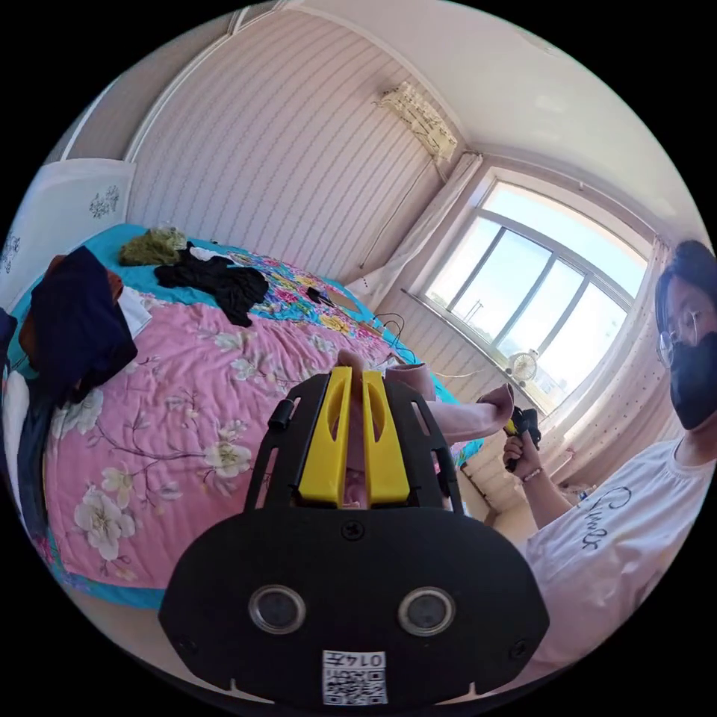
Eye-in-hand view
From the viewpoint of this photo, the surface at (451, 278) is 2186 millimetres away.
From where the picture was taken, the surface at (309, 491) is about 61 millimetres away.
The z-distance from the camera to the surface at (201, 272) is 771 millimetres.
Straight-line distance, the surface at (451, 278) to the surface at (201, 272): 2359 millimetres.
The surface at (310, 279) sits 1727 millimetres from the camera.
